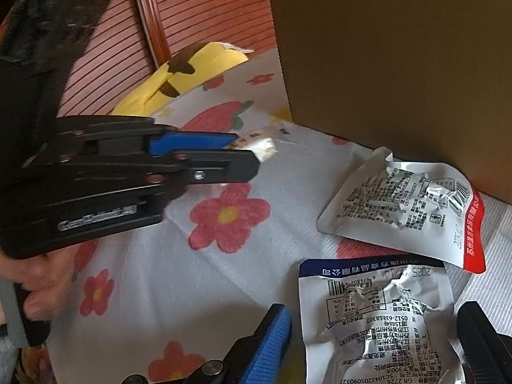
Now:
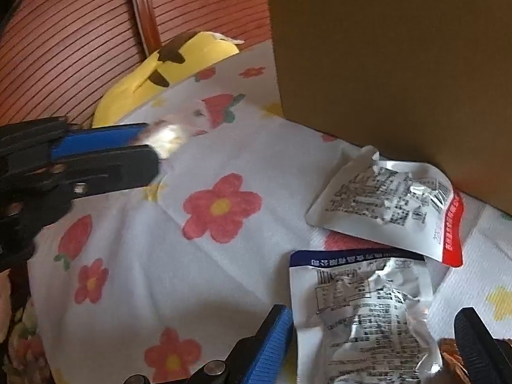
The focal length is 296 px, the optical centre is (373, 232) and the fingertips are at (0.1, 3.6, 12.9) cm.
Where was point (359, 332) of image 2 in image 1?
[373, 348]
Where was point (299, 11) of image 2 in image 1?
[303, 9]
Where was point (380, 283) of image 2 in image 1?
[396, 294]
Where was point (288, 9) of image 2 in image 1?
[290, 7]
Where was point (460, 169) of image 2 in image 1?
[478, 167]
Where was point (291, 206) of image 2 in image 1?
[301, 213]
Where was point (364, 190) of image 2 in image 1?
[378, 193]
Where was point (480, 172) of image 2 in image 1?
[498, 170]
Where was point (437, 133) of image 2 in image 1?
[451, 130]
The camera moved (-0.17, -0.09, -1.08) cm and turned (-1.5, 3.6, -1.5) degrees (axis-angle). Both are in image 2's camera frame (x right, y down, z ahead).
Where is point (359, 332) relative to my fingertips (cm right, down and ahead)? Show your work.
Match in image 1: (373, 348)
Lens distortion: small
Corrected for the turn = (373, 348) rotated by (1.5, -3.6, 1.5) degrees = (352, 339)
Disparity in x = 352 − 359 = -7 px, too small to triangulate
Estimated depth ≈ 10.8 cm
Right of the camera ≈ -0.5 cm
Down from the camera ≈ 3.8 cm
Offset = (right, down, depth) − fingertips = (-0.5, 3.8, 10.8) − (0.1, 3.6, 12.9) = (-0.6, 0.2, -2.1) cm
If I closed now, would that point be between the fingertips? yes
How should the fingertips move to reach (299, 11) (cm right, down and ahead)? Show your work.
Match in image 1: (303, 9)
Lens distortion: too large to triangulate
Estimated depth ≈ 13.8 cm
Right of the camera ≈ -4.5 cm
Down from the camera ≈ -13.3 cm
Offset = (right, down, depth) − fingertips = (-4.5, -13.3, 13.8) − (0.1, 3.6, 12.9) = (-4.6, -16.9, 0.9) cm
If I closed now, would that point be between the fingertips? no
